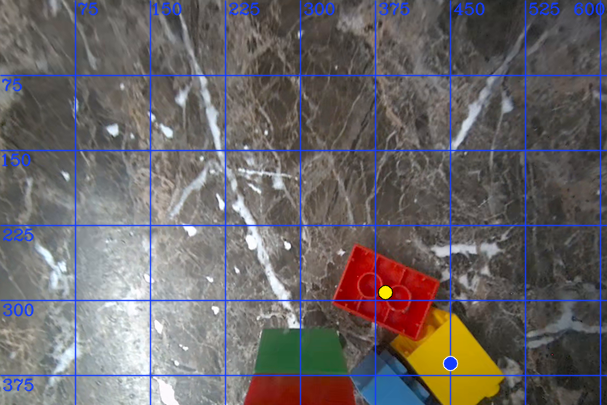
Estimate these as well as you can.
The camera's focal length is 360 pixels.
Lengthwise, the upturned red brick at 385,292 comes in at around 5 cm.
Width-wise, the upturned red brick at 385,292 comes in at 3 cm.
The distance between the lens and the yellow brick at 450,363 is 18 cm.
